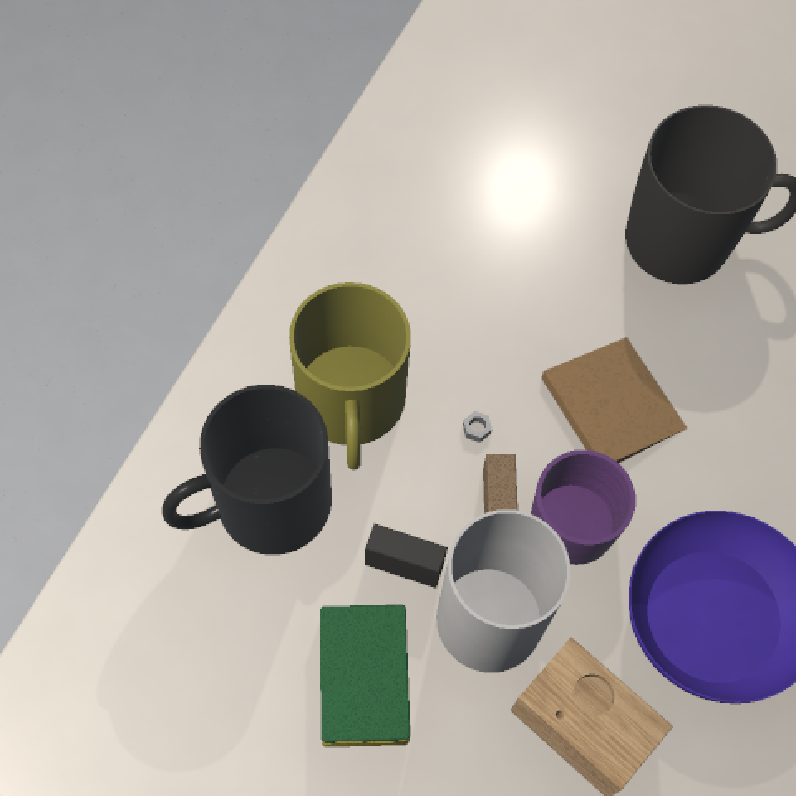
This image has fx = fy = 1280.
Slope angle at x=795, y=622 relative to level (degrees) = 50
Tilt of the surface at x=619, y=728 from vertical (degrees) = 90
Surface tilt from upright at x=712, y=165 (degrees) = 3
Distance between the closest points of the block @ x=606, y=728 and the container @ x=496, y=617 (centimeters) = 1.5
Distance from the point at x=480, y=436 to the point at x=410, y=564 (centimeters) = 12.3
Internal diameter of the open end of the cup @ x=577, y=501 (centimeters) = 6.3
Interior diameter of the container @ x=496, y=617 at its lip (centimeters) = 7.1
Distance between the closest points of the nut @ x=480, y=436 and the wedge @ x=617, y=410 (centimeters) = 5.4
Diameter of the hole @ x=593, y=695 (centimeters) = 2.7
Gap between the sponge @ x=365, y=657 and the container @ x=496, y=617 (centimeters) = 2.2
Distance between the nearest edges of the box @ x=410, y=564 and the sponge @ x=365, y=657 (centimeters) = 2.5
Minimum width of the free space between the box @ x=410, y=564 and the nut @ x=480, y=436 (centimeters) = 9.8
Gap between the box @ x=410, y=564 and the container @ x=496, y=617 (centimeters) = 0.6
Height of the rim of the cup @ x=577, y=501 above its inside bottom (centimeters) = 5.7
